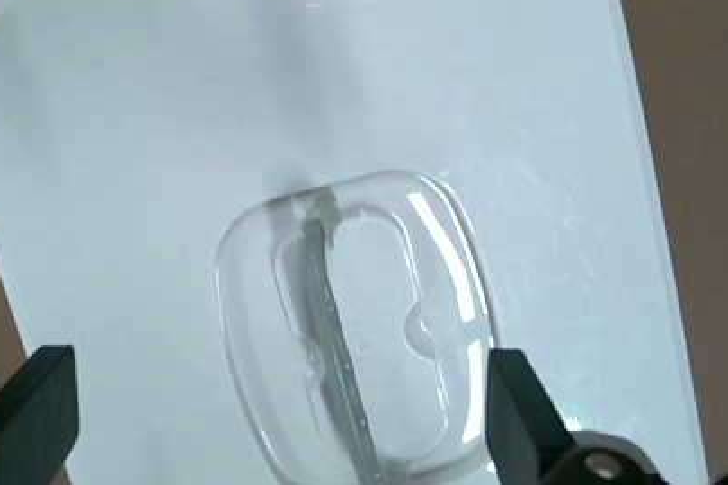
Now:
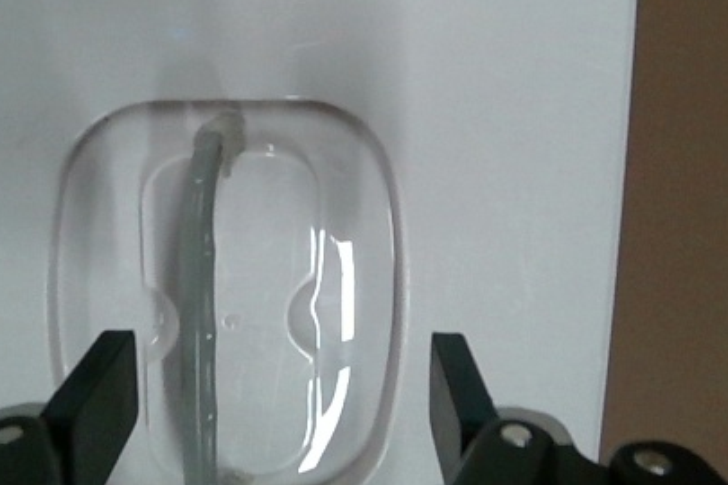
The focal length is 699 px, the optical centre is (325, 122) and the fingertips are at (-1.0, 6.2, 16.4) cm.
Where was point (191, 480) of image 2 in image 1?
[360, 472]
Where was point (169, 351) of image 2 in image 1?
[323, 379]
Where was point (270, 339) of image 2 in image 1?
[396, 354]
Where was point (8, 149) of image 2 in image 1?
[173, 261]
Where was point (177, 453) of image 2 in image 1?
[346, 453]
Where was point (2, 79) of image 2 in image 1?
[158, 213]
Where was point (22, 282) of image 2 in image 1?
[205, 352]
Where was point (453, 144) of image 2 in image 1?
[501, 174]
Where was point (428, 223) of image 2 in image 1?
[497, 238]
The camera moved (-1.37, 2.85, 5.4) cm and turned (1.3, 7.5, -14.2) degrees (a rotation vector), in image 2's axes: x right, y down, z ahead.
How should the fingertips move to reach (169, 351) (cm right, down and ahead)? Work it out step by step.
Same point in image 1: (323, 379)
Lens distortion: small
With the camera's turn undone = (323, 379) rotated by (-1.3, -7.5, 14.2) degrees = (165, 381)
Shift in y = 381 - 351 = 30 px
Pixels from centre = 381 - 122 = 259 px
Depth = (focal length * move down - pixels from centre * move ahead) / shift = (699 * 2.85 - 259 * 5.4) / 30 = (1992.15 - 1398.6) / 30 = 593.55 / 30 = 19.8 cm
Right of the camera = (x - centre x) * depth / focal length = (169 - 325) * 19.8 / 699 = -4.4 cm
Down from the camera = (y - centre y) * depth / focal length = (351 - 122) * 19.8 / 699 = 6.5 cm
From the fingertips = (right, down, depth) - fingertips = (-4.4, 6.5, 19.8) - (-1.0, 6.2, 16.4) = (-3.4, 0.3, 3.4) cm
Between the fingers? no
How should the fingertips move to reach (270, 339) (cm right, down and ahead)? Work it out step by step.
Same point in image 1: (396, 354)
Lens distortion: small
With the camera's turn undone = (396, 354) rotated by (-1.3, -7.5, 14.2) degrees = (244, 371)
Shift in y = 371 - 339 = 32 px
Pixels from centre = 371 - 122 = 249 px
Depth = (focal length * move down - pixels from centre * move ahead) / shift = (699 * 2.85 - 249 * 5.4) / 32 = (1992.15 - 1344.6) / 32 = 647.55 / 32 = 20.2 cm
Right of the camera = (x - centre x) * depth / focal length = (270 - 325) * 20.2 / 699 = -1.6 cm
Down from the camera = (y - centre y) * depth / focal length = (339 - 122) * 20.2 / 699 = 6.3 cm
From the fingertips = (right, down, depth) - fingertips = (-1.6, 6.3, 20.2) - (-1.0, 6.2, 16.4) = (-0.6, 0.1, 3.8) cm
Between the fingers? no
